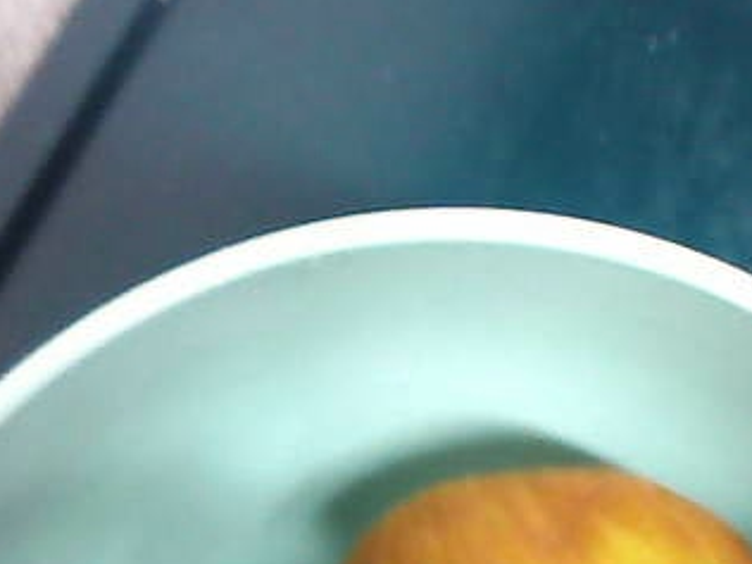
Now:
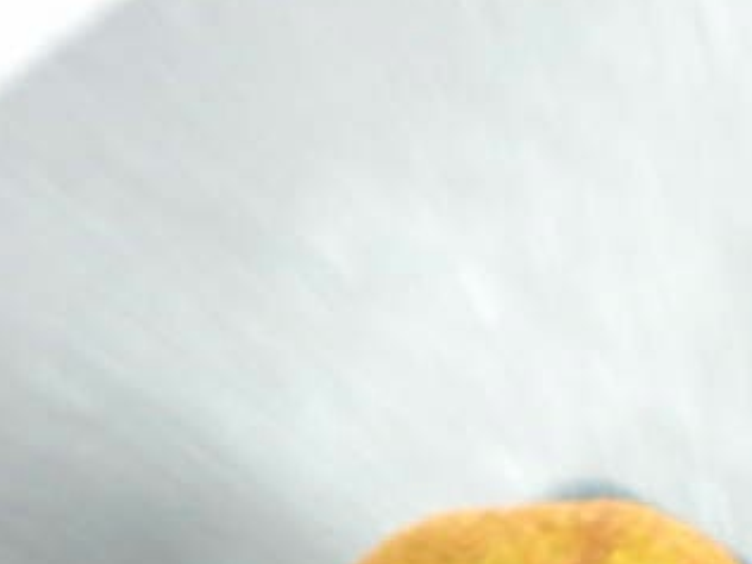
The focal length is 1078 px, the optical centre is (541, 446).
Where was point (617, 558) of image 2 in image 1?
moved
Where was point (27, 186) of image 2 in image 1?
out of view
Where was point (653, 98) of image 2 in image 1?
out of view
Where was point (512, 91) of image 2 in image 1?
out of view
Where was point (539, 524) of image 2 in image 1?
moved
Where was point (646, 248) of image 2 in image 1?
out of view
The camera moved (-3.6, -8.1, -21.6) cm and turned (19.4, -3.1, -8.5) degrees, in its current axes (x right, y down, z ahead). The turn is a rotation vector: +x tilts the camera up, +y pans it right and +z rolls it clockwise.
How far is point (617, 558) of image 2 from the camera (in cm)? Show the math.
Match in image 1: it moved, so can't triangulate
Depth by eye ≈ 10.8 cm
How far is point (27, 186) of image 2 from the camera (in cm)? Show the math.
Match in image 1: out of view, so can't triangulate
Depth by eye ≈ 51.3 cm
